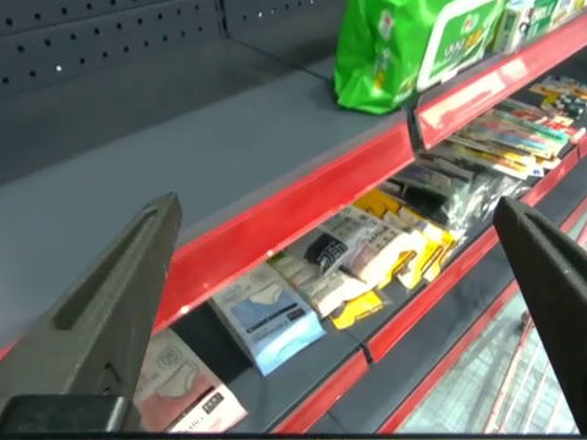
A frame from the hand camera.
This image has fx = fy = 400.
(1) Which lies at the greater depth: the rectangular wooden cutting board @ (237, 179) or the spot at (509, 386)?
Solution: not in frame
(2) Find any grey shelf board. Give the pixel, then the depth in centimeters.
Solution: (164, 171), 32cm
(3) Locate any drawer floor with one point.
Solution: not found
